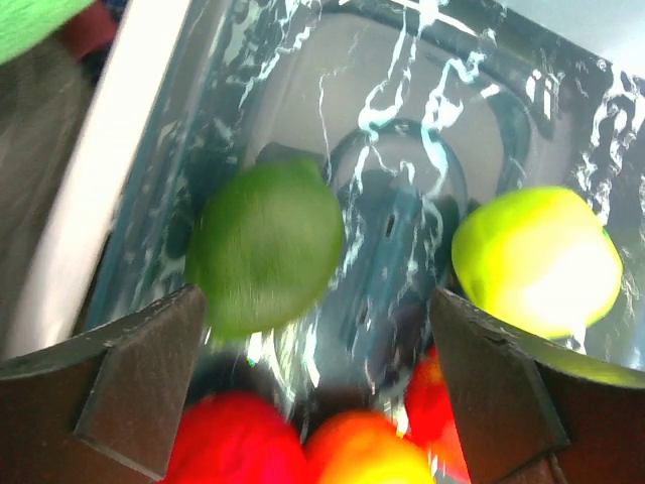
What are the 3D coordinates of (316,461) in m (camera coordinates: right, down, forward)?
(-0.003, 0.107, 0.193)

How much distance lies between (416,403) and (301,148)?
0.493 feet

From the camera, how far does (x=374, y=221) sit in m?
0.233

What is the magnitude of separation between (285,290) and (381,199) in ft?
0.319

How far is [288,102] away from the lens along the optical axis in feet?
0.708

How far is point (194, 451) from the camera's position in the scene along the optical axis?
0.161 meters

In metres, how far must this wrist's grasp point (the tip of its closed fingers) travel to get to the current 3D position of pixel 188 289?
0.047

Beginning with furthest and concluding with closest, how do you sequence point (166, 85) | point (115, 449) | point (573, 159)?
point (573, 159), point (166, 85), point (115, 449)

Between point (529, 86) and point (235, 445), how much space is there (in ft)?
0.882

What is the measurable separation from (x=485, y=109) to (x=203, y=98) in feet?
0.559

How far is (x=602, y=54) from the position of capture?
26.5cm

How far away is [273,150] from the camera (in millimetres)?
216

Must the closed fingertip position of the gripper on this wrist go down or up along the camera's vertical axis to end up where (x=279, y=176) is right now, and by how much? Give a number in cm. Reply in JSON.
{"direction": "up", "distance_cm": 4.9}

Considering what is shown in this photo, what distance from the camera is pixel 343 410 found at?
0.237 m

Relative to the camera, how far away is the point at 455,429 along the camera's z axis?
18.7 cm

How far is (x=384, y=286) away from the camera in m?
0.237

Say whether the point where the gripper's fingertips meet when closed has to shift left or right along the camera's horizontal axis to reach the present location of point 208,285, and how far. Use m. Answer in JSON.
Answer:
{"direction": "left", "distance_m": 0.046}

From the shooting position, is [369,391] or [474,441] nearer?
[474,441]

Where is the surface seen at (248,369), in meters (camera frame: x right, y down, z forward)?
(-0.043, 0.070, 0.221)

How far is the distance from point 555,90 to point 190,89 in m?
0.231

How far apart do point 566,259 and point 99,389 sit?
0.184 metres

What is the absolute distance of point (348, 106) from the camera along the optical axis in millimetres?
224

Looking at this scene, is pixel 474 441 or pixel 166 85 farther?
pixel 166 85

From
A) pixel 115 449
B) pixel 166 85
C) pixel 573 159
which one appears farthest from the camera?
pixel 573 159

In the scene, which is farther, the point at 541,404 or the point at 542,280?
the point at 542,280

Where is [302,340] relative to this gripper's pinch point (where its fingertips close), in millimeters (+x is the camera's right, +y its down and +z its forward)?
(-10, 35, 78)

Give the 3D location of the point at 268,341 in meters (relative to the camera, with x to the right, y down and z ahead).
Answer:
(-0.031, 0.054, 0.222)
